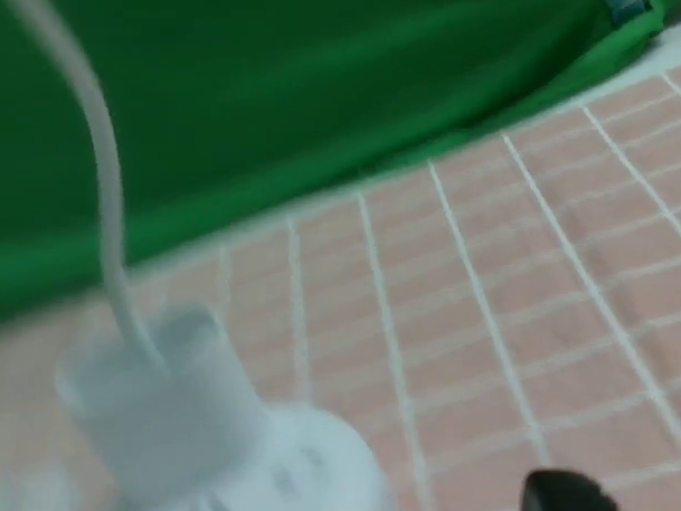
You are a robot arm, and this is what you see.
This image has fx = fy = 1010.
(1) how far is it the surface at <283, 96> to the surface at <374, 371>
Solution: 25.1 cm
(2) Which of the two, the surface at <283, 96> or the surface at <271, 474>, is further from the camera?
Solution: The surface at <283, 96>
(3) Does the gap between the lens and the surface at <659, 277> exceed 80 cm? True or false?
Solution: False
